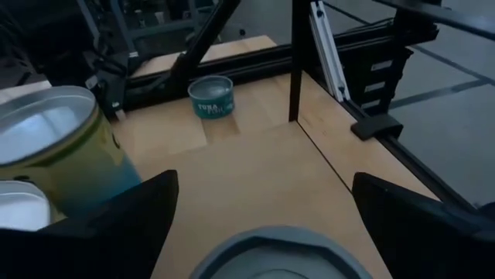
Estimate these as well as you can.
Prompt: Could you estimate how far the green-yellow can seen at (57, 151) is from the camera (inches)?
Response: 4.7

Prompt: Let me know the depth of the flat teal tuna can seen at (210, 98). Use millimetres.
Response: 339

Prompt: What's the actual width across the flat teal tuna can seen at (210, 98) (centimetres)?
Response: 5.8

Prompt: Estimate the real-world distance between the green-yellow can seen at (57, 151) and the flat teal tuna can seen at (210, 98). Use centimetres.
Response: 23.2

